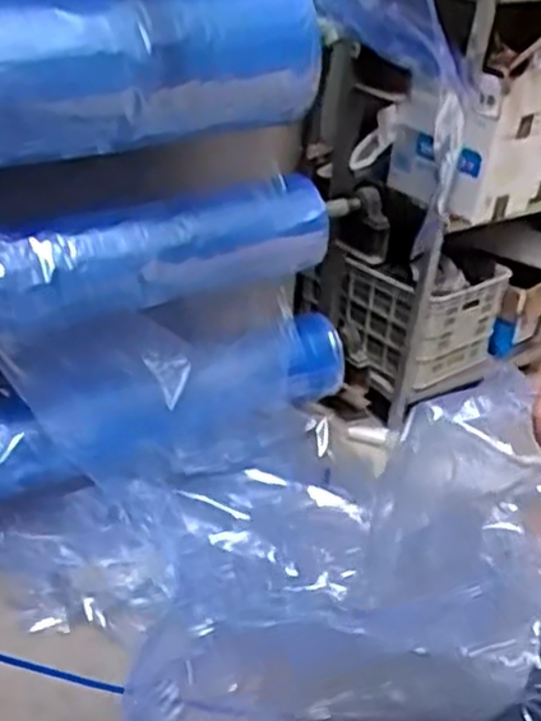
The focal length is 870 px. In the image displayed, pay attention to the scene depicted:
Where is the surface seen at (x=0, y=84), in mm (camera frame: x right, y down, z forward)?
(-453, -451, 1536)

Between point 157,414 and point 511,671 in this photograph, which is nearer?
point 511,671

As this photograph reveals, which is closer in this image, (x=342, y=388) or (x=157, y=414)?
(x=157, y=414)

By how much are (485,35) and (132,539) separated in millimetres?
1420

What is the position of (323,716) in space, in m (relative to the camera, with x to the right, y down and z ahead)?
(0.049, 0.327, 0.767)

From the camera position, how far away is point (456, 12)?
7.516ft

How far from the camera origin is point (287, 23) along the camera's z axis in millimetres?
1833

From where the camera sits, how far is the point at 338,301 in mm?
2621

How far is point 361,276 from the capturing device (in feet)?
8.26

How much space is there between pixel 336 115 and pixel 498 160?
0.43 metres

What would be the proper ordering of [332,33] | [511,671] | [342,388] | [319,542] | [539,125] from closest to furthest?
[511,671] → [319,542] → [332,33] → [539,125] → [342,388]

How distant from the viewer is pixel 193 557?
195.1 centimetres

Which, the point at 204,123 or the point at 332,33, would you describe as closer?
the point at 204,123

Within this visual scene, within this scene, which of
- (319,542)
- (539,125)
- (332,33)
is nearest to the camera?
(319,542)

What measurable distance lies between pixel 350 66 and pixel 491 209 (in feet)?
1.67

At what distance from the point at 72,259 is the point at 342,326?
43.55 inches

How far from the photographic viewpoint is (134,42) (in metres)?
1.66

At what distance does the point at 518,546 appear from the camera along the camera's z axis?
82.0 centimetres

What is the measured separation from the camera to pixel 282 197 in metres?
2.12

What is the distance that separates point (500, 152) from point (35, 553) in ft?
4.72

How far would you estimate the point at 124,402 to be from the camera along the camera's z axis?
80.09 inches

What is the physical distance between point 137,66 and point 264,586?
37.90 inches

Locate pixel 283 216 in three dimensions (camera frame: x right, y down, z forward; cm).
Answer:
(2.8, -32.3, 210.7)
